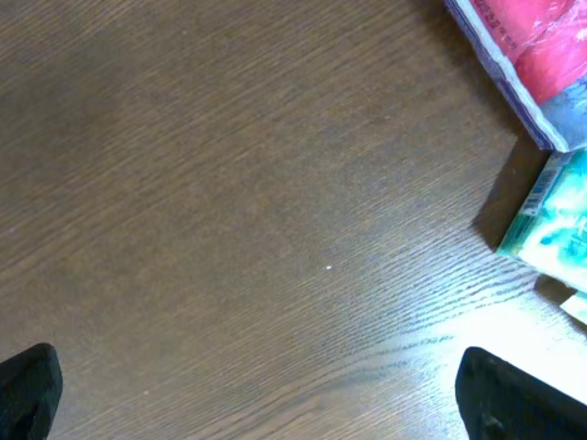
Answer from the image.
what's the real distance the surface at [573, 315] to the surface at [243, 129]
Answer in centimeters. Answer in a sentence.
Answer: The actual distance between the surface at [573, 315] and the surface at [243, 129] is close to 23.4 centimetres.
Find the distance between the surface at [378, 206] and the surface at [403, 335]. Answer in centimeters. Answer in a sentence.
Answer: The surface at [378, 206] and the surface at [403, 335] sit about 8.6 centimetres from each other.
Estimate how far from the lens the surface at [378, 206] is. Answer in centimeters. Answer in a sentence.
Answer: The distance between the lens and the surface at [378, 206] is 25.8 centimetres.
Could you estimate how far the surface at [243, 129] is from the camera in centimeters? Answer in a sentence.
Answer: Looking through the camera, the surface at [243, 129] is about 24.5 centimetres away.
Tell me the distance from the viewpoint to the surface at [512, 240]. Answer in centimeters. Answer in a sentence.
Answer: The surface at [512, 240] lies at roughly 25.3 centimetres from the camera.
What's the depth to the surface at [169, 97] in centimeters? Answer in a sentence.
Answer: Looking through the camera, the surface at [169, 97] is about 23.8 centimetres away.
